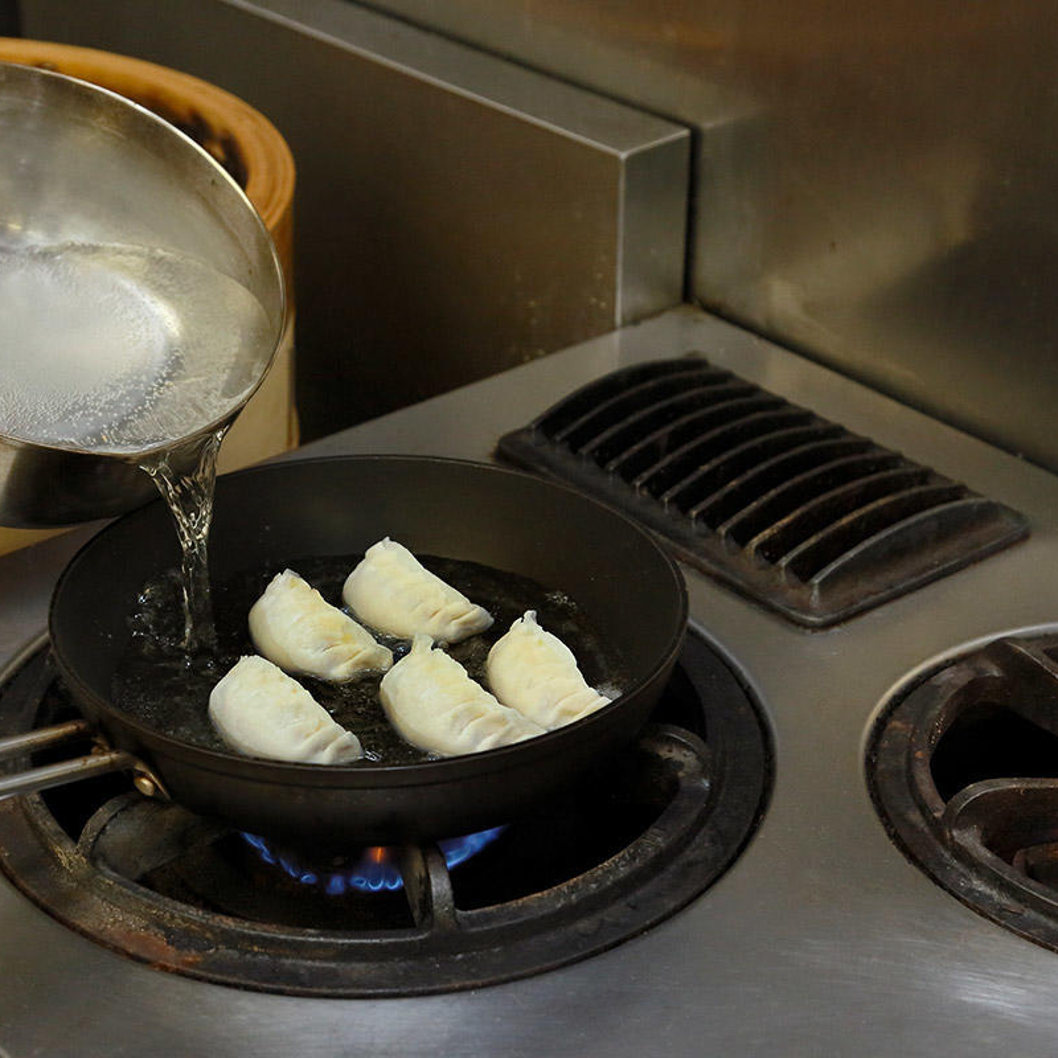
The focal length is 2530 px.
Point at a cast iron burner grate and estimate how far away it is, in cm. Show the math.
Pixel: (437, 907)
Endpoints: (24, 889), (747, 837)
Size in the image = sqrt((747 - 24)**2 + (889 - 837)**2) = 725 px
Real size ~ 28.5 cm
Depth = focal length * real size / size in the image = 2530 * 28.5 / 725 = 99.5 cm
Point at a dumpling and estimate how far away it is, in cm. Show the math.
Pixel: (447, 706)
Endpoints: (385, 675), (520, 741)
Size in the image = sqrt((520 - 385)**2 + (741 - 675)**2) = 150 px
Real size ~ 6.0 cm
Depth = focal length * real size / size in the image = 2530 * 6.0 / 150 = 101.2 cm
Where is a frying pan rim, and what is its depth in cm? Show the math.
Pixel: (373, 771)
Endpoints: (64, 681), (687, 628)
Size in the image = sqrt((687 - 64)**2 + (681 - 628)**2) = 625 px
Real size ~ 22.7 cm
Depth = focal length * real size / size in the image = 2530 * 22.7 / 625 = 91.9 cm
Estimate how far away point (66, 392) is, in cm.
107.3
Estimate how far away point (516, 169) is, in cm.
137.2
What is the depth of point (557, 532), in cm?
112.1
